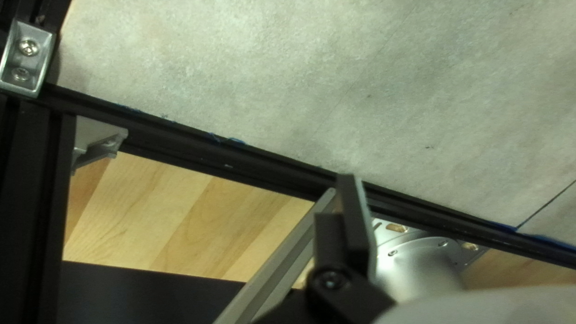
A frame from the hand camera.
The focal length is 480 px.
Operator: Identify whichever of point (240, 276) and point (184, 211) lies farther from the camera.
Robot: point (240, 276)
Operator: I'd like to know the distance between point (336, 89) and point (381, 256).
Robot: 22.3 cm
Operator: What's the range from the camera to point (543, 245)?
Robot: 54.7 cm
